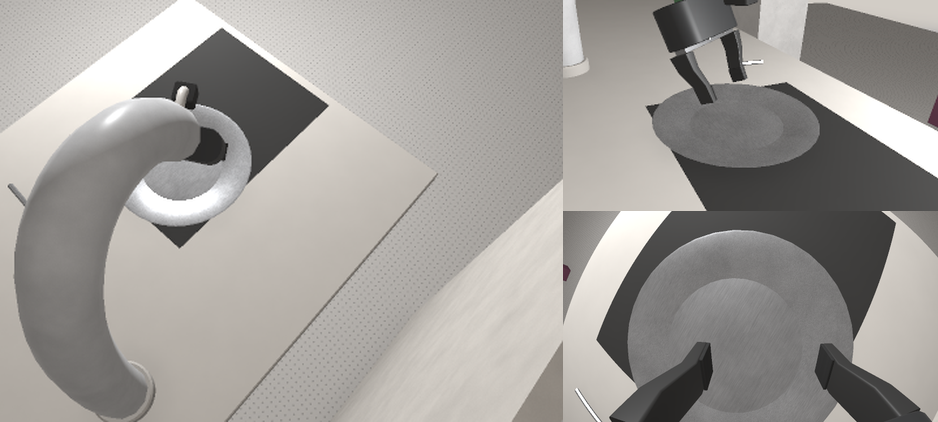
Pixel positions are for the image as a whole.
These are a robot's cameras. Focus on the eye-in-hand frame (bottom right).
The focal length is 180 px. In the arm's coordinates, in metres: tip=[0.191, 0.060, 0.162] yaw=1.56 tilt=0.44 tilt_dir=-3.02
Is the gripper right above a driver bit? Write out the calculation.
Driver bit: at (588, 407)
Going straight down, the gripper lands at: (764, 350)
Error right in the picture ≈ -0.279 m
Error up in the picture ≈ -0.116 m
Picture right, in the arm's axes = (cos(yaw), sin(yaw)) = (cos(1.56), sin(1.56)) = (0.011, 1.000)
Picture up, in the arm's axes = (-sin(yaw), cos(yaw)) = (-1.000, 0.011)
Move = error right * picture right + error up * picture up = -0.279 * (0.011, 1.000) + (-0.116) * (-1.000, 0.011) = (0.113, -0.280) m
Goal = tip + move = (0.191, 0.060) + (0.113, -0.280) = (0.304, -0.220) m
Distance to move = sqrt(0.113^2 + (-0.280)^2) = 0.302 m
Lined up (within 0.02 m)? 0.302 >= 0.02, so no
